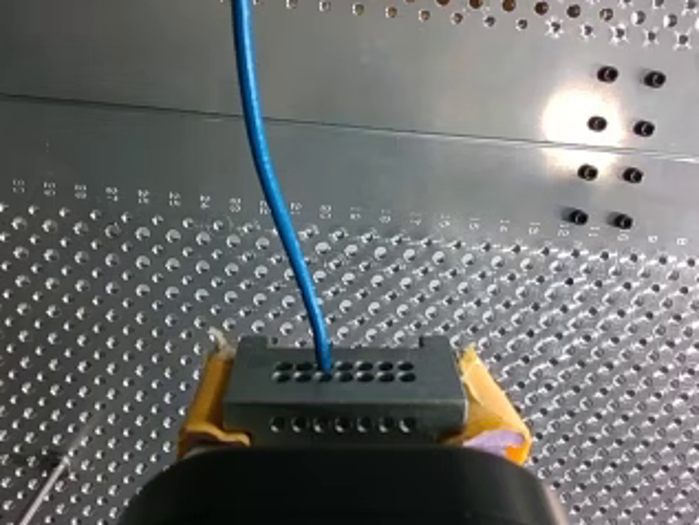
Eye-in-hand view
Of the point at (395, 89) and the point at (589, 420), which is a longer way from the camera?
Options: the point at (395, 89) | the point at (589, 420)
the point at (589, 420)
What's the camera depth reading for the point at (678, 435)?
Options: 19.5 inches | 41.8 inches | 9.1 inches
19.5 inches
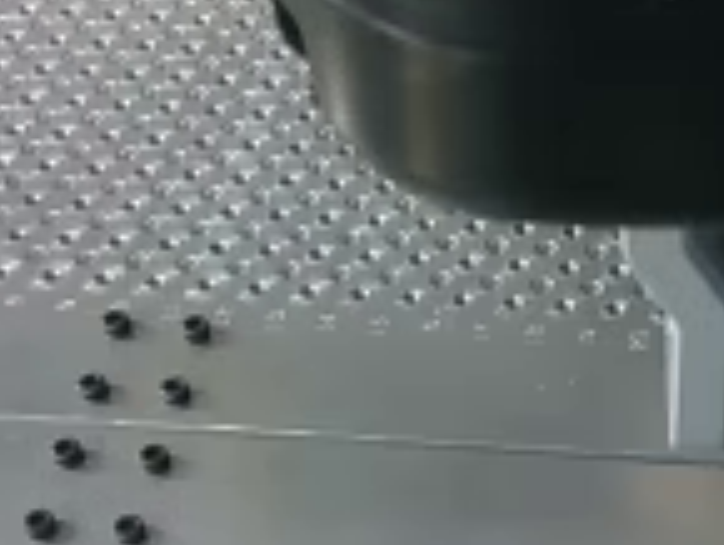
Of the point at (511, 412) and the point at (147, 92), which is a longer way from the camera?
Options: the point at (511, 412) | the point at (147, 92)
the point at (147, 92)
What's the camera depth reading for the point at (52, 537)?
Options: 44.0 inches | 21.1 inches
21.1 inches
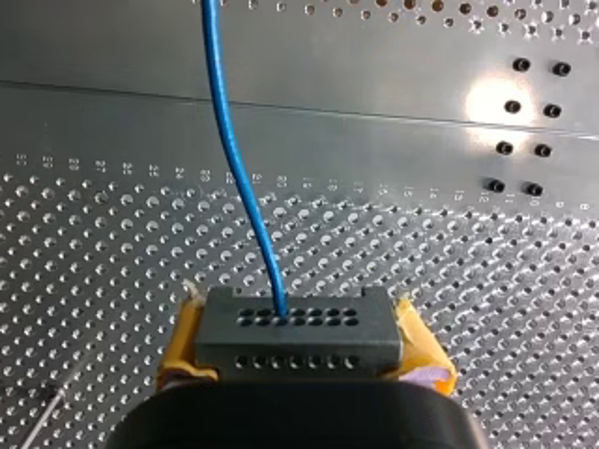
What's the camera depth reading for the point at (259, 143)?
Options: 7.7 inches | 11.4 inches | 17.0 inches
17.0 inches
